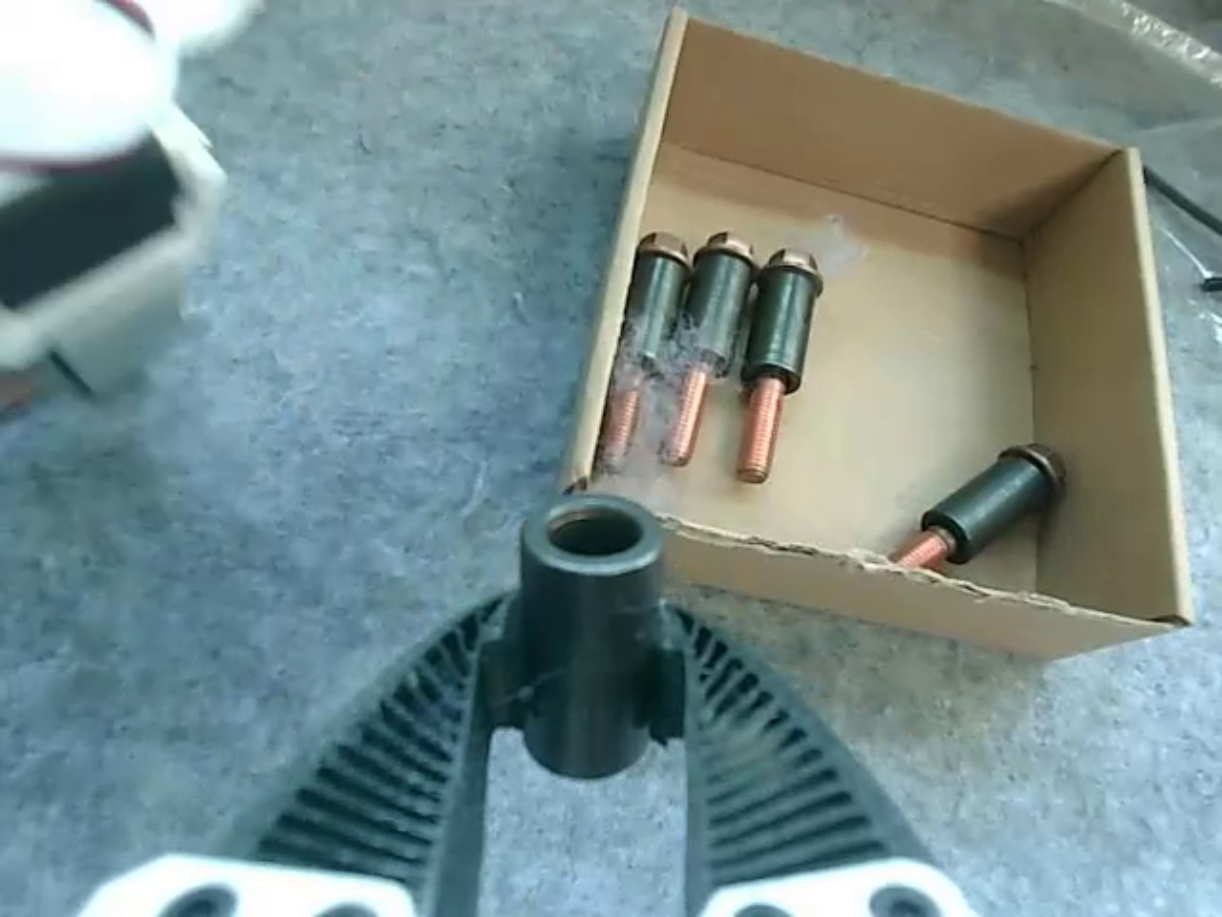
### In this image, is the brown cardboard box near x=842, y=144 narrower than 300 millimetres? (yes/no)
yes

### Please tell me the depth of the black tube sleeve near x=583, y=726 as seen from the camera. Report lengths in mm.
115 millimetres

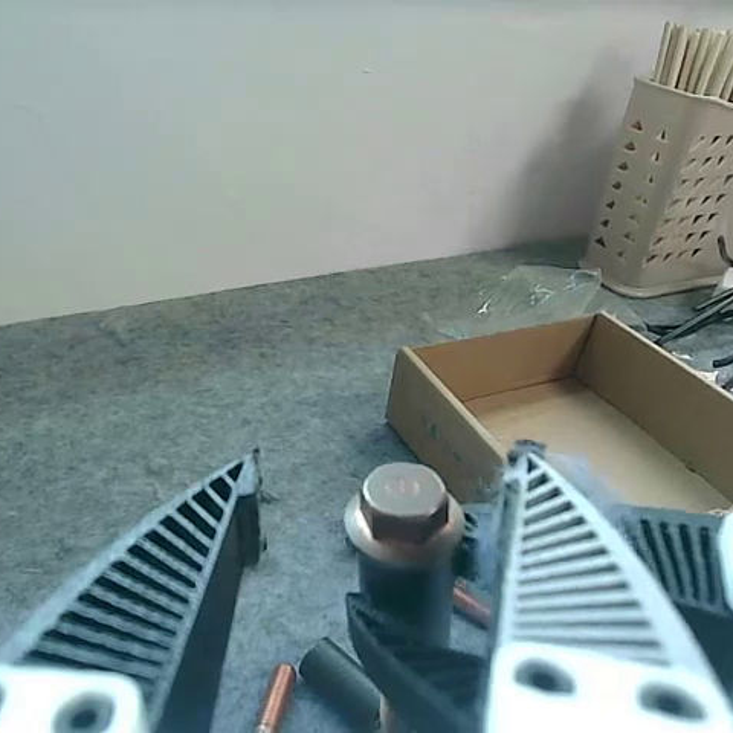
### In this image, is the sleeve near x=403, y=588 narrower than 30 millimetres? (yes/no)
yes

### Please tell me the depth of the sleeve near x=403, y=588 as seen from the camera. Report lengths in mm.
122 millimetres

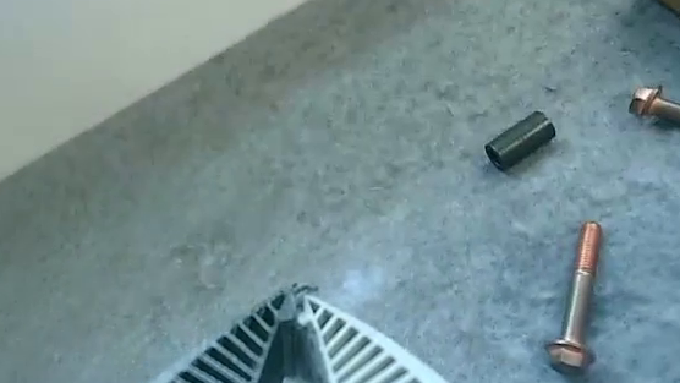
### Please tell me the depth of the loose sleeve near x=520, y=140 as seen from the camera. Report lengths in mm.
298 millimetres

